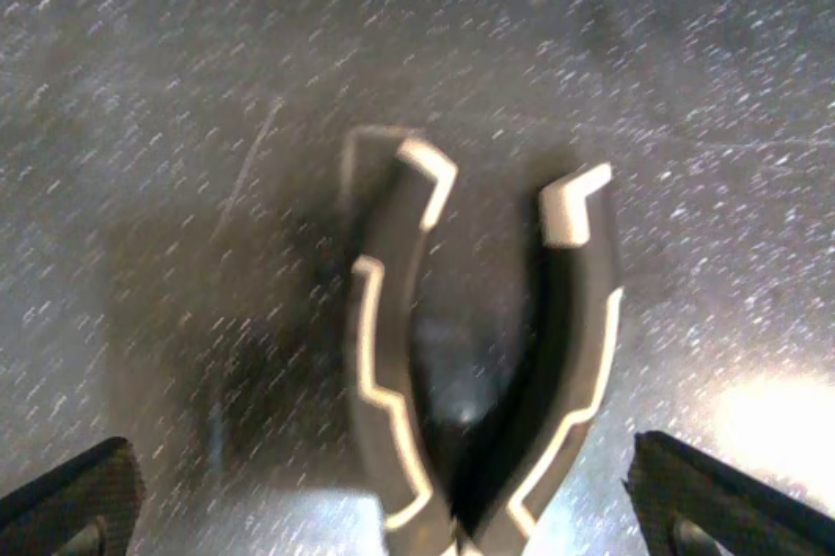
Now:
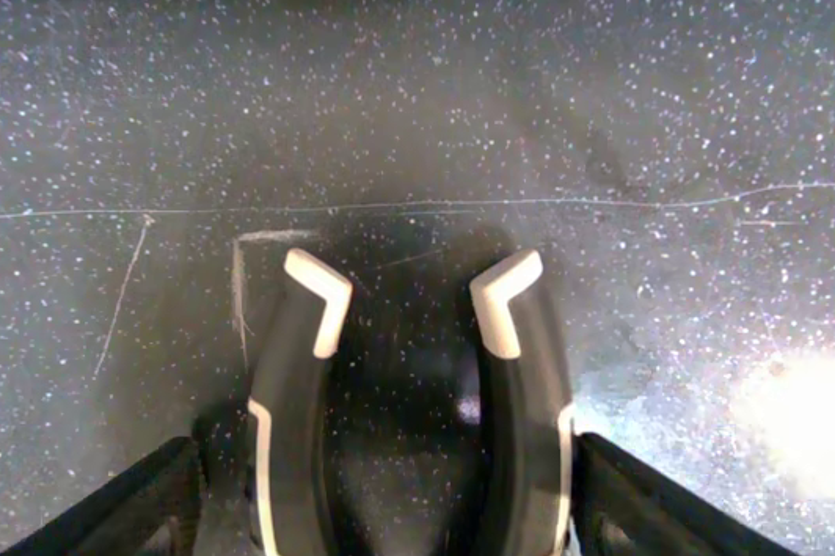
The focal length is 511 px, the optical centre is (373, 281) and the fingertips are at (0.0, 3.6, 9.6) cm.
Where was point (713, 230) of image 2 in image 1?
[740, 170]
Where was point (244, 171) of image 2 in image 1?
[362, 73]
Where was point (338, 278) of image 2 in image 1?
[448, 162]
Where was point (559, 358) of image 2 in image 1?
[613, 253]
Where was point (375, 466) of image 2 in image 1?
[445, 338]
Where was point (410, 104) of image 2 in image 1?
[510, 32]
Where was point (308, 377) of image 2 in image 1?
[411, 246]
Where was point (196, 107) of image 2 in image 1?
[330, 11]
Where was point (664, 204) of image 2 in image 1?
[704, 144]
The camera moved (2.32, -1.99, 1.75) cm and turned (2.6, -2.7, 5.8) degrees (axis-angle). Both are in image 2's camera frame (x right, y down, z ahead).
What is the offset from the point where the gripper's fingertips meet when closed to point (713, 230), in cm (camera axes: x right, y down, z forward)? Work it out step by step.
Same point in image 1: (740, 170)
Lens distortion: small
With the camera's turn undone = (740, 170) rotated by (-2.6, 2.7, -5.8) degrees = (761, 152)
Parallax in y = 152 - 230 = -78 px
Pixels from centre = 152 - 281 = -129 px
Depth = (focal length · move down - pixels from centre · move ahead) / parallax = (511 · (-1.99) - (-129) · 1.75) / (-78) = (-1016.89 - (-225.75)) / (-78) = -791.14 / (-78) = 10.1 cm
Right of the camera = (x - centre x) · depth / focal length = (713 - 373) · 10.1 / 511 = 6.7 cm
Down from the camera = (y - centre y) · depth / focal length = (230 - 281) · 10.1 / 511 = -1.0 cm
Offset = (right, down, depth) - fingertips = (6.7, -1.0, 10.1) - (0.0, 3.6, 9.6) = (6.7, -4.6, 0.5) cm
Between the fingers? no
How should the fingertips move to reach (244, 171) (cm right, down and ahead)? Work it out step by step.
Same point in image 1: (362, 73)
Lens distortion: small
With the camera's turn undone = (362, 73) rotated by (-2.6, 2.7, -5.8) degrees = (367, 101)
Parallax in x = 367 - 244 = 123 px
Pixels from centre = 367 - 373 = -6 px
Depth = (focal length · move right - pixels from centre · move ahead) / parallax = (511 · 2.32 - (-6) · 1.75) / 123 = (1185.52 - (-10.5)) / 123 = 1196.02 / 123 = 9.7 cm
Right of the camera = (x - centre x) · depth / focal length = (244 - 373) · 9.7 / 511 = -2.4 cm
Down from the camera = (y - centre y) · depth / focal length = (171 - 281) · 9.7 / 511 = -2.1 cm
Offset = (right, down, depth) - fingertips = (-2.4, -2.1, 9.7) - (0.0, 3.6, 9.6) = (-2.4, -5.7, 0.1) cm
Between the fingers? no
